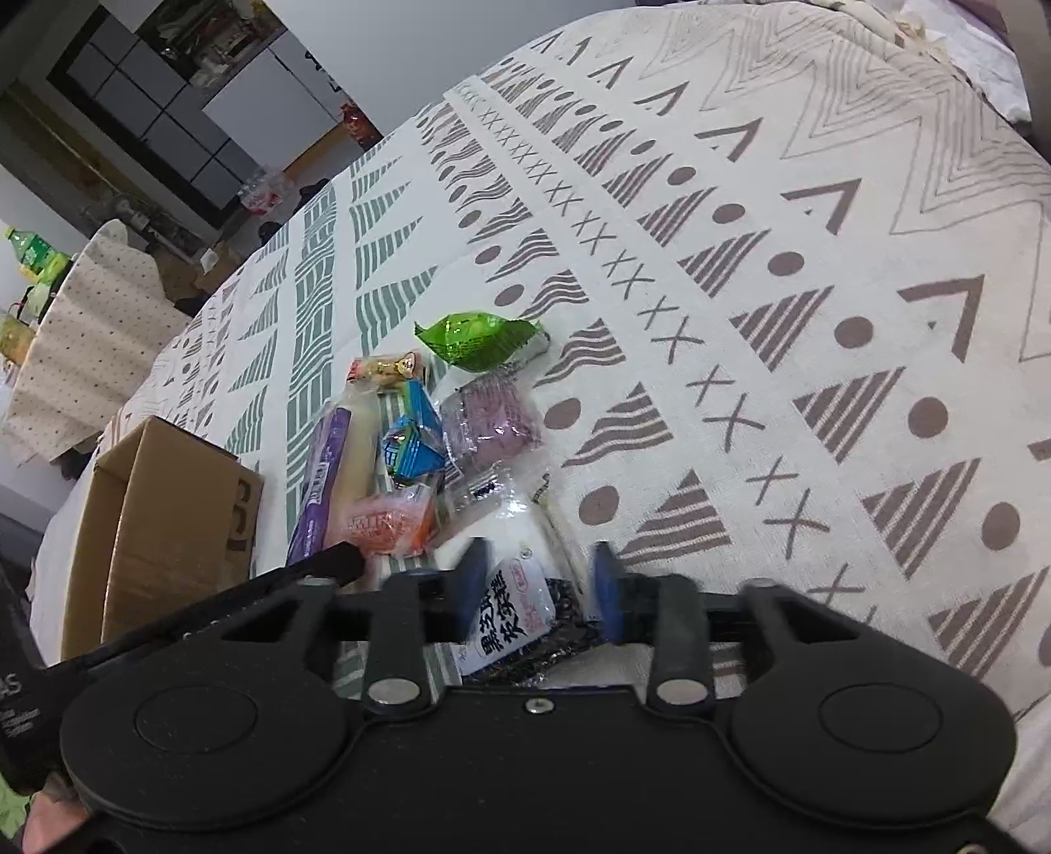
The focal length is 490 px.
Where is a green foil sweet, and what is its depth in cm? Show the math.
Location: (476, 342)
Edges: (424, 342), (549, 342)
Span in the image = 549 - 424 = 125 px
Actual span ≈ 6.0 cm
Distance = focal length × actual span / span in the image = 490 × 6.0 / 125 = 23.5 cm
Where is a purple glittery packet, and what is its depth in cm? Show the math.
Location: (487, 425)
Edges: (446, 441), (523, 404)
Span in the image = √((523 - 446)² + (441 - 404)²) = 85 px
Actual span ≈ 3.6 cm
Distance = focal length × actual span / span in the image = 490 × 3.6 / 85 = 20.8 cm
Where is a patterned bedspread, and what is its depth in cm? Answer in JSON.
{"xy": [772, 235], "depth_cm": 19.6}
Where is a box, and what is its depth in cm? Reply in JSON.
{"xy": [165, 535], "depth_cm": 21.7}
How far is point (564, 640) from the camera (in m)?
0.127
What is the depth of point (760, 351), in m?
0.177
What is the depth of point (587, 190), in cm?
27.7
